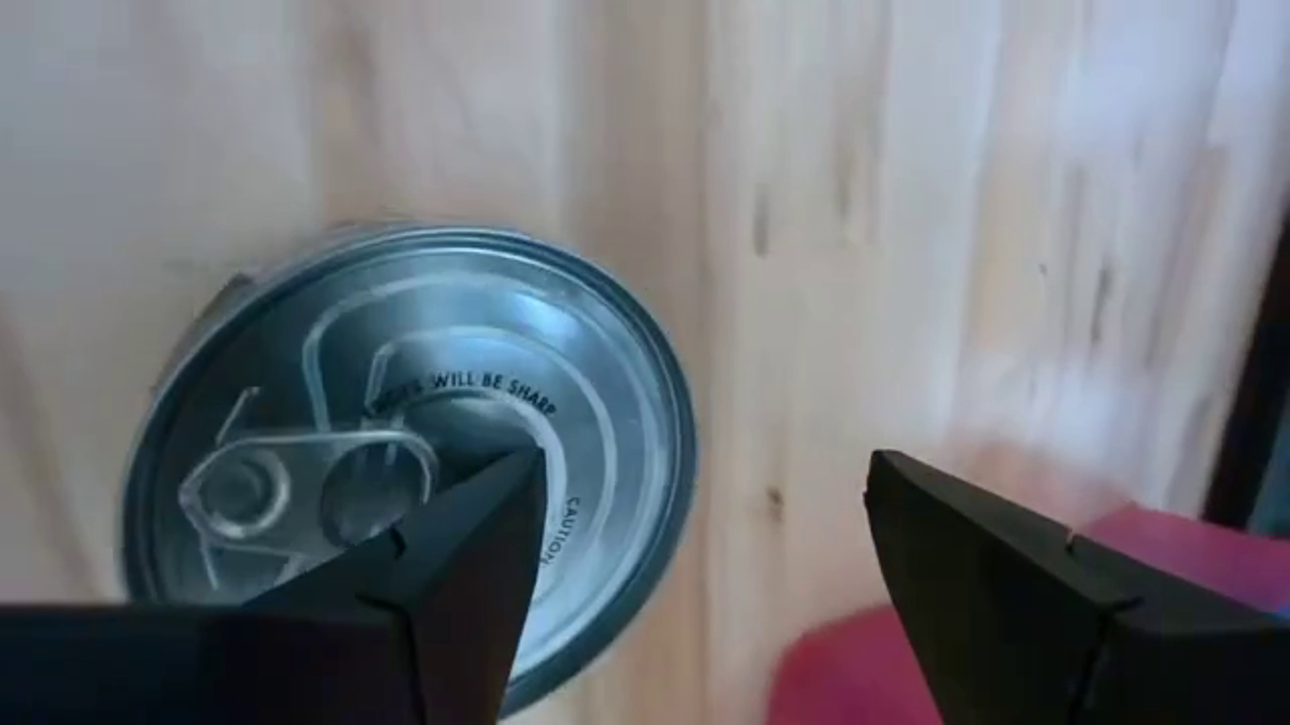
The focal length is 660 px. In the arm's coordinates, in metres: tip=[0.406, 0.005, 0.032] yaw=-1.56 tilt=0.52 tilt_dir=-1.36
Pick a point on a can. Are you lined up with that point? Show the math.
Can: pixel (436, 345)
Where the gripper would land: (597, 404)
Gap right in the image ~ -0.039 m
Gap up in the image ~ 0.022 m
Image right, in the arm's axes = (cos(yaw), sin(yaw)) = (cos(-1.56), sin(-1.56)) = (0.011, -1.000)
Image up, in the arm's axes = (-sin(yaw), cos(yaw)) = (1.000, 0.011)
Move = gap right * image right + gap up * image up = -0.039 * (0.011, -1.000) + 0.022 * (1.000, 0.011) = (0.022, 0.039) m
New position = tip + move = (0.406, 0.005) + (0.022, 0.039) = (0.428, 0.044) m
Distance to move = sqrt(0.022**2 + 0.039**2) = 0.045 m
Lined up (within 0.02 m)? 0.045 >= 0.02, so no
